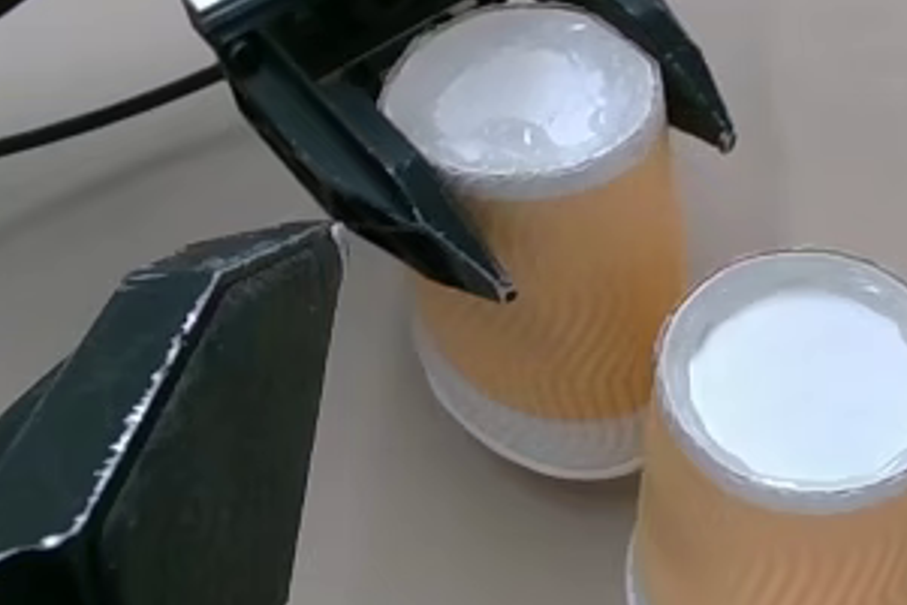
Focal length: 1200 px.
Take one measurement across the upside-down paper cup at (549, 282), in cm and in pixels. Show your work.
Actual size ≈ 10.8 cm
Opposite edges: (510, 3), (577, 480)
Size in the image = sqrt((577 - 510)^2 + (480 - 3)^2) = 482 px
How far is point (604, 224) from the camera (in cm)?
23.6
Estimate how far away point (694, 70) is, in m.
0.26
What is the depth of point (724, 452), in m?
0.19
